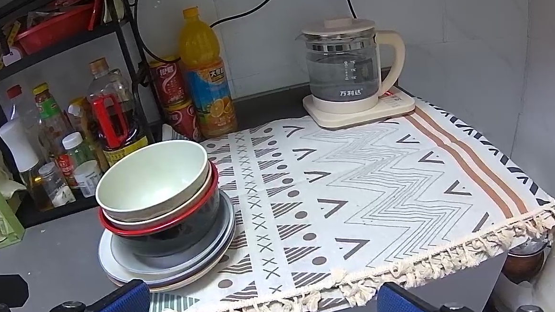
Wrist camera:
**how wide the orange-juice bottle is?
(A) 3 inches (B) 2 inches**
(A) 3 inches

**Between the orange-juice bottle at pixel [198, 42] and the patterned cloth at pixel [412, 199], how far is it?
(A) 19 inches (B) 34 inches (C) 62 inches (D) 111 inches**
(A) 19 inches

